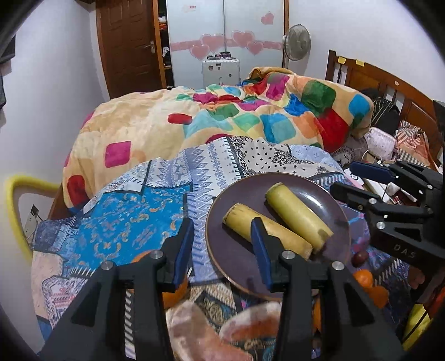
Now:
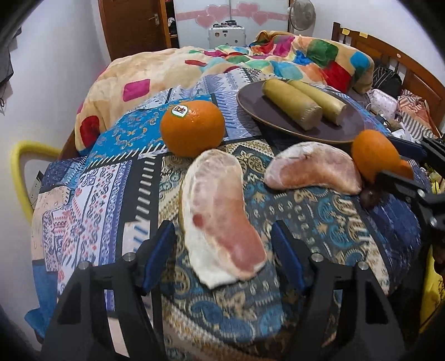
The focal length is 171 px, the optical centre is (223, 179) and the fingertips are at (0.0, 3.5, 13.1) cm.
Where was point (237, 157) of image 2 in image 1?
[200, 304]
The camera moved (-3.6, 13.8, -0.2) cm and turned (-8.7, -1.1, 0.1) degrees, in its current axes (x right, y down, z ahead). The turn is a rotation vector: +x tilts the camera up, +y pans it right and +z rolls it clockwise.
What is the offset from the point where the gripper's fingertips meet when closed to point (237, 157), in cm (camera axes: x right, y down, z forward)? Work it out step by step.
In image 1: (200, 304)
Lens distortion: too large to triangulate
Estimated depth ≈ 17.3 cm
Right of the camera = (x − centre x) × depth ÷ focal length = (237 − 223) × 17.3 ÷ 171 = 1.4 cm
Down from the camera = (y − centre y) × depth ÷ focal length = (157 − 179) × 17.3 ÷ 171 = -2.2 cm
Offset = (right, down, depth) − fingertips = (1.4, -2.2, 17.3) − (0.0, 3.5, 13.1) = (1.4, -5.7, 4.2) cm
Between the fingers? no
